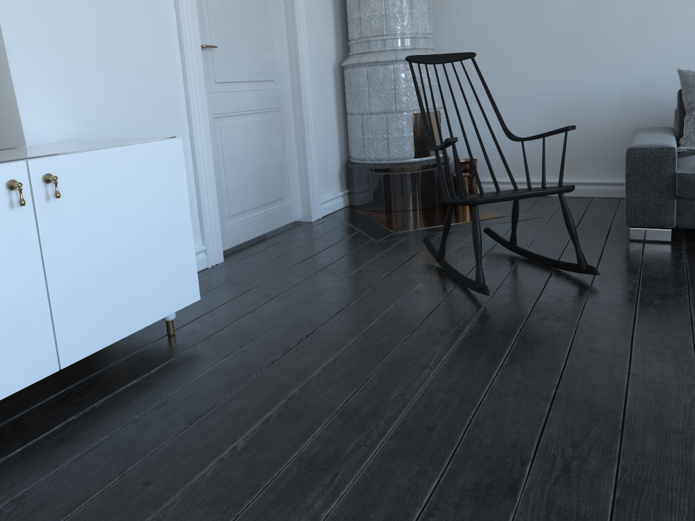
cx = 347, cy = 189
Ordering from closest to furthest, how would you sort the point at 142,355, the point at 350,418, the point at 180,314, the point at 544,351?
the point at 350,418 < the point at 544,351 < the point at 142,355 < the point at 180,314

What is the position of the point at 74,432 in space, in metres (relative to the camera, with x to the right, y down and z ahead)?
(-0.74, 0.66, 1.61)

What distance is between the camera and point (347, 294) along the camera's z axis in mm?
2545

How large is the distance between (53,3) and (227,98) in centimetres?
113

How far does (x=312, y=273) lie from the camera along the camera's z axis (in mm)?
2863

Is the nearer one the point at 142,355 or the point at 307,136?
the point at 142,355

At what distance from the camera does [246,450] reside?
4.84ft

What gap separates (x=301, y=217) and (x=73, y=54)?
1949 millimetres

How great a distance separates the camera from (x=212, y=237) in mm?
3107

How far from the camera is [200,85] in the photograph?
9.84 ft

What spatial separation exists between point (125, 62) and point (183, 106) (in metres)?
0.39

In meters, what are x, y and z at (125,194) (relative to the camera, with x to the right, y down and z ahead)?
(-0.71, 0.02, 1.93)

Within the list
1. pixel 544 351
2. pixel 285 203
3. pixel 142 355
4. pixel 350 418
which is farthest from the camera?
pixel 285 203

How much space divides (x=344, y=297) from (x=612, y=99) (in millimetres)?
2547

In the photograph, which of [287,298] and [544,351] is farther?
[287,298]

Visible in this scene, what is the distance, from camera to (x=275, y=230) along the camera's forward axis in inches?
151

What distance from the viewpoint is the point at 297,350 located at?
6.67 ft

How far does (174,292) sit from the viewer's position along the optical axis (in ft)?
6.98

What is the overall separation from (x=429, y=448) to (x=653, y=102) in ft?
10.7

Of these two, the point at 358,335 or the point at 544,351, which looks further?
the point at 358,335

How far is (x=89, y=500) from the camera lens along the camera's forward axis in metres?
1.33

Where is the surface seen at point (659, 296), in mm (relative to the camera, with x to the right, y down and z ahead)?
(1187, 409, 2275)

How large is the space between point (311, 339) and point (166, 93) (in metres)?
1.43
